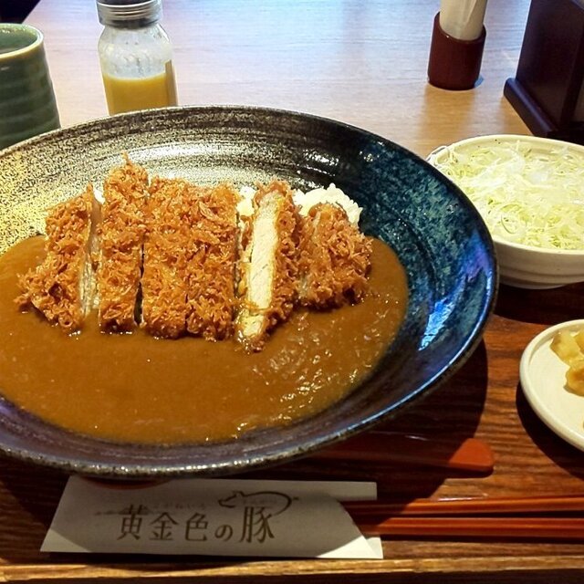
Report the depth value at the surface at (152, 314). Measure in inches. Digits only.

18.2

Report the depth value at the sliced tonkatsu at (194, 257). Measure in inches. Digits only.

18.9

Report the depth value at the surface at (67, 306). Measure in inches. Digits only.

18.5

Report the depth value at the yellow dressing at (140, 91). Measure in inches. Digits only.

23.7

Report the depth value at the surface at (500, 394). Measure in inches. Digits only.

17.4

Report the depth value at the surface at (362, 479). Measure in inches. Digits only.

15.9

